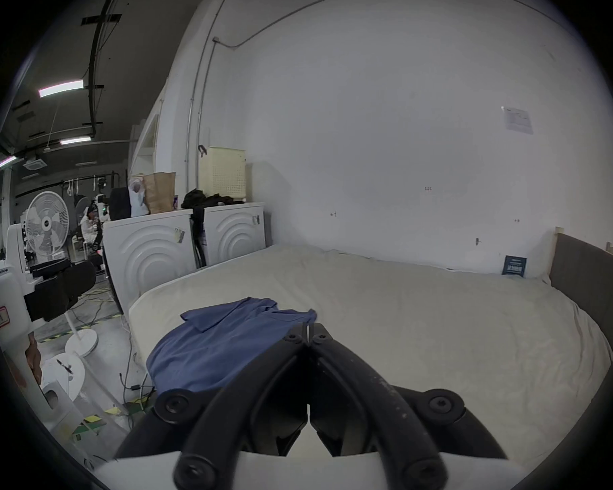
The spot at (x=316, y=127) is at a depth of 4.2 feet.
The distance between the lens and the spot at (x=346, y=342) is 1.5 feet.
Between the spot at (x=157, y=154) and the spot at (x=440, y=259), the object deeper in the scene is the spot at (x=157, y=154).
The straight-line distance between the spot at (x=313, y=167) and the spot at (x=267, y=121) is 2.4 feet.
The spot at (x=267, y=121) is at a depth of 5.0 feet.
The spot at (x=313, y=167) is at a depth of 4.5 feet.
